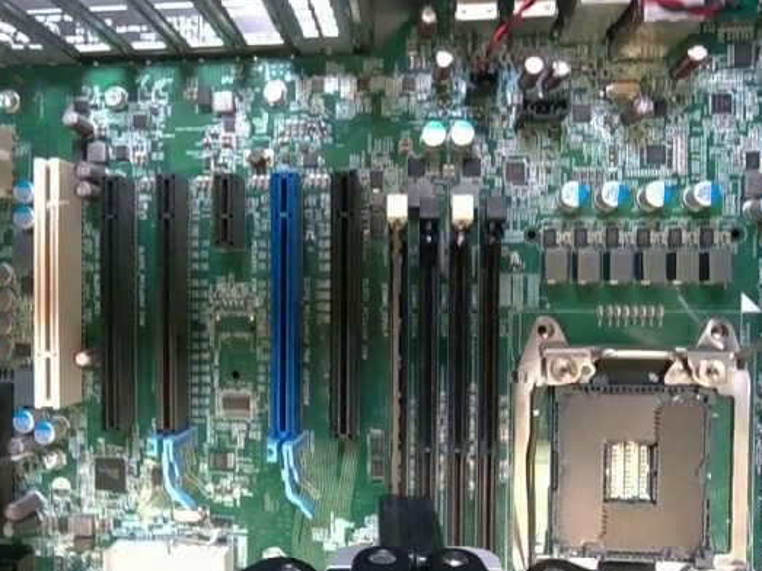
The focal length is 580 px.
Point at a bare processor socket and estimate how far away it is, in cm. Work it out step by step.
Location: (624, 466)
Edge pixels: (514, 468), (746, 472)
Apparent size = sqrt((746 - 514)**2 + (472 - 468)**2) = 232 px
Real size ~ 7.6 cm
Distance = focal length * real size / apparent size = 580 * 7.6 / 232 = 19.0 cm
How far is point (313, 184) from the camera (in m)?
0.201
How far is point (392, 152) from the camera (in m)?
0.199
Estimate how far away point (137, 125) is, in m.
0.206
